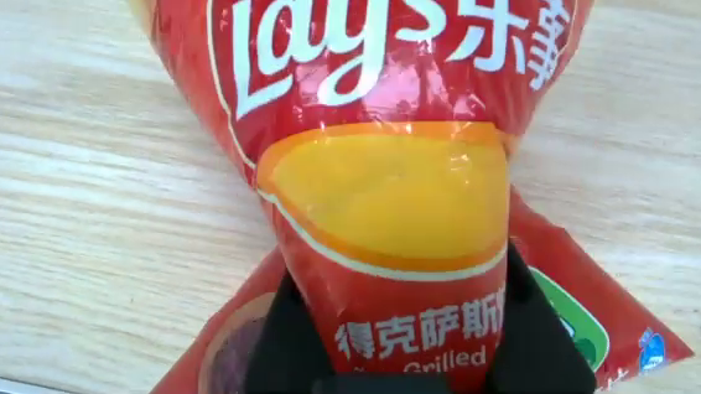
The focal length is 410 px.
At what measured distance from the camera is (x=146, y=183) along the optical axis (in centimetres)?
17.6

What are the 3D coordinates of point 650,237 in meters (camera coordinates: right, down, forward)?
(0.134, 0.018, 0.174)

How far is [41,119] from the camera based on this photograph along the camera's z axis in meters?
0.18

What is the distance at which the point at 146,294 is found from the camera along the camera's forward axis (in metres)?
0.17

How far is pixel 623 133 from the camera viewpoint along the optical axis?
0.18 meters

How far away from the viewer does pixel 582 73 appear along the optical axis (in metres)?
0.18

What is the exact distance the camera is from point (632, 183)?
0.18 meters

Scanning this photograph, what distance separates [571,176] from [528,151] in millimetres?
22

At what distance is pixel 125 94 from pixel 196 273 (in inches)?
3.42

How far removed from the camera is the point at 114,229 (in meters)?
0.17

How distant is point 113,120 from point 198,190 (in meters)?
0.05

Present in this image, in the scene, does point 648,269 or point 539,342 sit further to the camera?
point 648,269

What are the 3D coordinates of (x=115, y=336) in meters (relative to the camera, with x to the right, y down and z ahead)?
(-0.096, 0.057, 0.167)

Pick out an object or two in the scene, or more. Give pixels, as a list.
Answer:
- bag (379,198)

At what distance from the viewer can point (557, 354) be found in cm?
6.9

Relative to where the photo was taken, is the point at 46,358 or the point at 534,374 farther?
the point at 46,358

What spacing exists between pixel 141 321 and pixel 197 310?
24mm
